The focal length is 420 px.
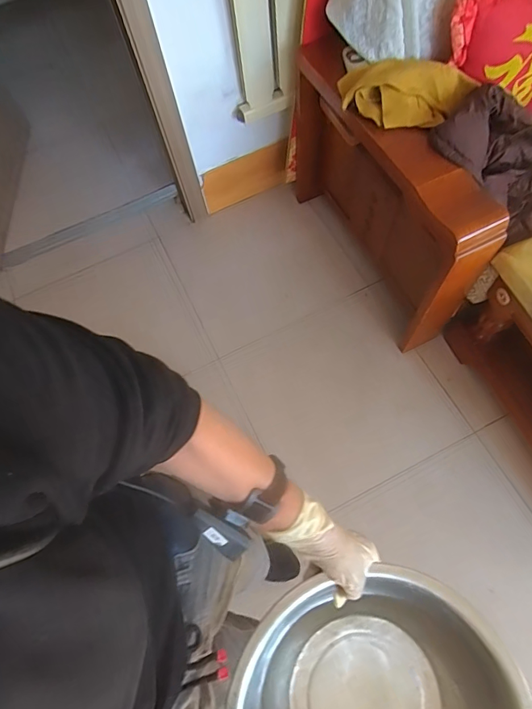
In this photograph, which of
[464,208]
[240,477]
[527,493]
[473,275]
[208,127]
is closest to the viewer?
[240,477]

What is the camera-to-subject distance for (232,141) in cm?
137.4

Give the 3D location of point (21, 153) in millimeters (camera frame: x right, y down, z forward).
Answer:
(-912, -751, 1580)

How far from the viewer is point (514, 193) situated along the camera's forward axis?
991mm

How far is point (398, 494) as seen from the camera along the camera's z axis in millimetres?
1205

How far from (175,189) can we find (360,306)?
0.847 metres

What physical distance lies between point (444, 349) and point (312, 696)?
3.454 ft

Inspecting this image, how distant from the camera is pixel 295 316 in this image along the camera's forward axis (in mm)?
1432

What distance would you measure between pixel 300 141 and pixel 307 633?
1346 millimetres

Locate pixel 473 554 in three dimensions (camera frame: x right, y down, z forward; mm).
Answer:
(569, 547, 1161)

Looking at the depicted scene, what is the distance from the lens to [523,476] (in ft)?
3.942

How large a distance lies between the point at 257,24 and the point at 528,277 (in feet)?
3.078

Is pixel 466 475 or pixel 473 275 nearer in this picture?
pixel 473 275

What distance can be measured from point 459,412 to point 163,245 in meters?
1.155

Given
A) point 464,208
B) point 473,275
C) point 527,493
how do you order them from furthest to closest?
point 527,493, point 473,275, point 464,208

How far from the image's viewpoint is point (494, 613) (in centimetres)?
109.3

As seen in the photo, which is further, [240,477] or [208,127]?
[208,127]

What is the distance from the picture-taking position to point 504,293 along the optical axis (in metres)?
1.032

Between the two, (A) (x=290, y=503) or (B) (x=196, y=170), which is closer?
(A) (x=290, y=503)

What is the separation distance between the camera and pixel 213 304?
1.472 metres

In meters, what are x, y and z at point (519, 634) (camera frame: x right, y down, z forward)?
(0.640, 0.706, 1.069)

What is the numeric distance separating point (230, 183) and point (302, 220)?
0.949 feet

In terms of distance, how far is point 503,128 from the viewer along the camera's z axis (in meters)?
0.975
